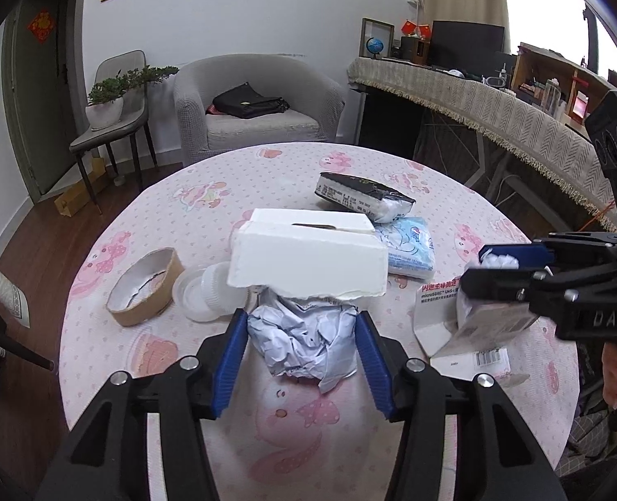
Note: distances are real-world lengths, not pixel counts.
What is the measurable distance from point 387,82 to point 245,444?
4.750ft

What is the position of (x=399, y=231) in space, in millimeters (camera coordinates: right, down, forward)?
(69, -15, 183)

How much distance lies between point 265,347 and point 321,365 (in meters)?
0.026

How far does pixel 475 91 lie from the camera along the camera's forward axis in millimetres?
612

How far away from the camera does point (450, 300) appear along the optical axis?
0.142 m

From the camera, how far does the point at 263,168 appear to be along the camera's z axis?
0.932 ft

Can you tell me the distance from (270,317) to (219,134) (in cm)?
92.2

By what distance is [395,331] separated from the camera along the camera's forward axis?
0.474ft

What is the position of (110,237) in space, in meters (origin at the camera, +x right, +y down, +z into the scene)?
(-0.183, -0.012, 0.180)

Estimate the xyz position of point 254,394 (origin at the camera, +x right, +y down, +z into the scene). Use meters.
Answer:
(-0.027, 0.073, 0.111)

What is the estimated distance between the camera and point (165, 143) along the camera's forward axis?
1.318 m

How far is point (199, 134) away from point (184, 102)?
145mm

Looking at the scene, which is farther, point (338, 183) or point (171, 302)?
point (338, 183)

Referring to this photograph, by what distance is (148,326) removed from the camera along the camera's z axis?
12.9 centimetres

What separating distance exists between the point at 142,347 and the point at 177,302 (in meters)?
0.038

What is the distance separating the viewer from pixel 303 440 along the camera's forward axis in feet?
0.314

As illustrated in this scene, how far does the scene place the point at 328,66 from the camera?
1282mm

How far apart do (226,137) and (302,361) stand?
0.938 m

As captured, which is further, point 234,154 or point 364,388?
point 234,154

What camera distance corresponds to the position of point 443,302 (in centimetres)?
14.3

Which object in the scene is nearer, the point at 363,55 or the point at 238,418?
the point at 238,418

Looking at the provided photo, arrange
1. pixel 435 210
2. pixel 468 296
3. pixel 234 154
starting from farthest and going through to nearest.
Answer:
pixel 234 154 > pixel 435 210 > pixel 468 296

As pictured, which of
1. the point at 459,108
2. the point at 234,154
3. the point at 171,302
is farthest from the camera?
the point at 459,108
